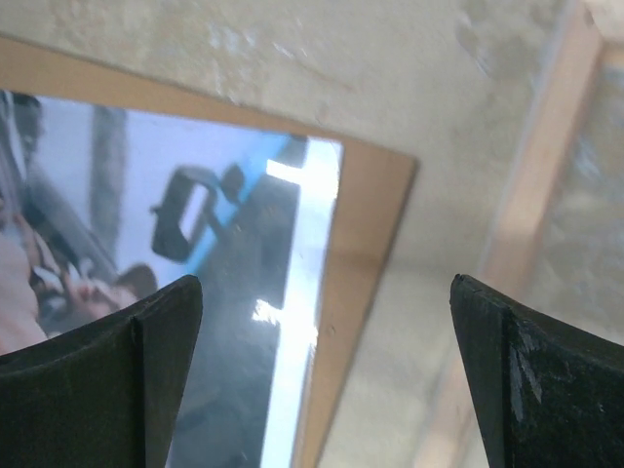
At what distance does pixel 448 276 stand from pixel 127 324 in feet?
0.434

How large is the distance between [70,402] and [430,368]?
15.4 cm

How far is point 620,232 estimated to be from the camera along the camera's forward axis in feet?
0.517

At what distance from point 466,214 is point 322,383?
0.108 metres

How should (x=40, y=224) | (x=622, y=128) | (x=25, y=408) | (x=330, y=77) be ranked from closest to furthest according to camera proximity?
1. (x=25, y=408)
2. (x=622, y=128)
3. (x=330, y=77)
4. (x=40, y=224)

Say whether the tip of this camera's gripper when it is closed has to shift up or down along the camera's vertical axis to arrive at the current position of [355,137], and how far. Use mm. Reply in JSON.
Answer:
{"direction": "up", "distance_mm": 61}

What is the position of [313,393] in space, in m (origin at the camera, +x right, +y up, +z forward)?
(0.001, -0.081, 0.212)

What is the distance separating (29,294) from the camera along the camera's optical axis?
0.905 feet

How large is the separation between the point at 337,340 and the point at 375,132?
0.099 meters

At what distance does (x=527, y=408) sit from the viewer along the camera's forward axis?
0.295ft

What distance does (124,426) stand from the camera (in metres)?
0.094

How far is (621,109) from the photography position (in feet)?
0.501

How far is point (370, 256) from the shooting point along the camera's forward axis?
0.192m

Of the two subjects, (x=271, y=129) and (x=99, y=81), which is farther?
(x=99, y=81)

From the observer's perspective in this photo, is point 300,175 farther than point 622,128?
Yes

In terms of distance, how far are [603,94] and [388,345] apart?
0.135m

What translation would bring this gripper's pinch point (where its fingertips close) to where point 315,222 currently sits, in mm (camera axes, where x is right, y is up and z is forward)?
(-3, 23, 51)

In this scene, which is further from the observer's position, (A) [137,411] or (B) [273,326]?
(B) [273,326]

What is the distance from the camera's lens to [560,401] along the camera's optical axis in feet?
0.252

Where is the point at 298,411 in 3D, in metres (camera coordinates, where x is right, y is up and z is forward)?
(-0.007, -0.092, 0.216)

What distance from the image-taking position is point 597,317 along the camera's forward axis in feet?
0.538

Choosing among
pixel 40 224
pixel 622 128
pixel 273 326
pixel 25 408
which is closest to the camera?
pixel 25 408

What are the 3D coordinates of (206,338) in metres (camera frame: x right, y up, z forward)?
(-0.057, -0.057, 0.231)

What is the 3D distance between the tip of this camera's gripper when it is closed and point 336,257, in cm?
5.0

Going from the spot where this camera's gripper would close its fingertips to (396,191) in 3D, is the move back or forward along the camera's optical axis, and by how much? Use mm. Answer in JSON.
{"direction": "forward", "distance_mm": 36}

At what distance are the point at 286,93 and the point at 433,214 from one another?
8.8 cm

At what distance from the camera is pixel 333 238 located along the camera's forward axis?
19.7 centimetres
